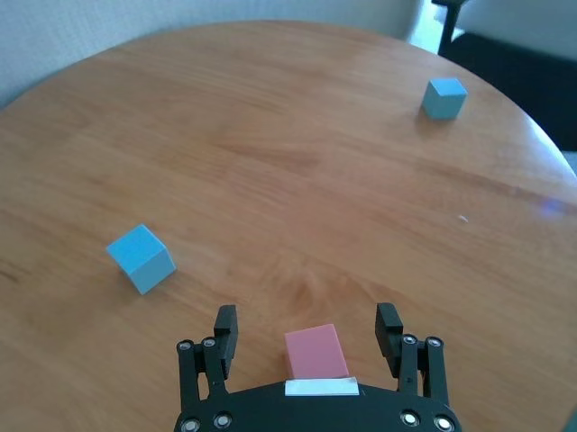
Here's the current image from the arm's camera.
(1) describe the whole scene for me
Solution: The view looks over a wooden table with a curved edge, with two blue blocks spread out on it and a pink block between the fingers of a black gripper. A pale wall is behind the table on the left, and something dark that looks like a chair is at the upper right.
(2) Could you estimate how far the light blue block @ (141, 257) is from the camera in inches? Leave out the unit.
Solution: 9.3
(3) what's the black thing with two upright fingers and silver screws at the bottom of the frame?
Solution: It's a robot gripper, with its two fingers open.
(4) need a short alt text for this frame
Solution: A wrist camera view of a wooden tabletop with a few small colored blocks and an open gripper.
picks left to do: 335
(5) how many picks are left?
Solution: 335 picks
